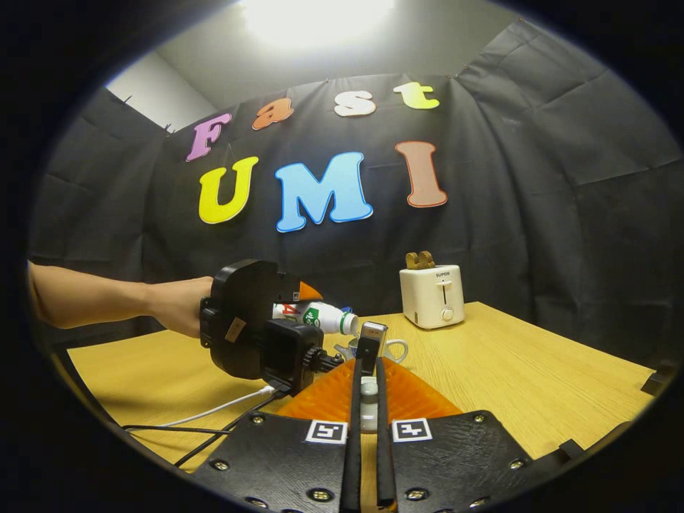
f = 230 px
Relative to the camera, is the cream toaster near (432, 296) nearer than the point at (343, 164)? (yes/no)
yes
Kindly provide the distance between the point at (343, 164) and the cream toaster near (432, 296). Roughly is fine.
~62 cm
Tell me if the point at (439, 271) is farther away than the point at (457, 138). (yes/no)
no
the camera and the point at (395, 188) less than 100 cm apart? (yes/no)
yes
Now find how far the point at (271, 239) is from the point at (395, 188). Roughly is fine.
~49 cm
